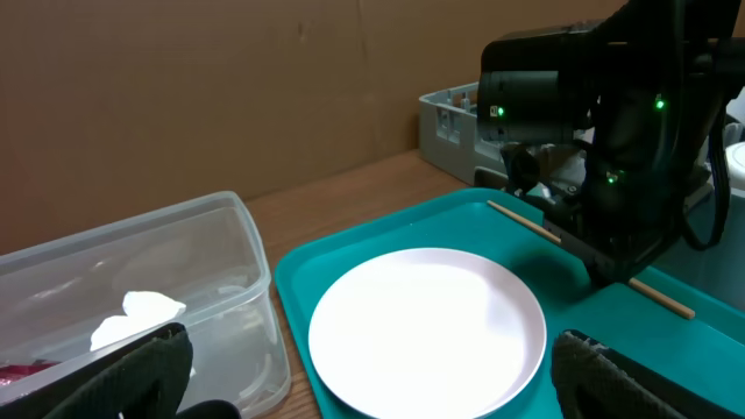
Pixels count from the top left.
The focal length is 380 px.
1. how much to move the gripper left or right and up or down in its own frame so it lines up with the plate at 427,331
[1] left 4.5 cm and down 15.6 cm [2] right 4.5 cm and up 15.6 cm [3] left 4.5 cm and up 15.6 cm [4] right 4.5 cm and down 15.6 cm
4
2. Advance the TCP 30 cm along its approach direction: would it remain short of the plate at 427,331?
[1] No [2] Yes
1
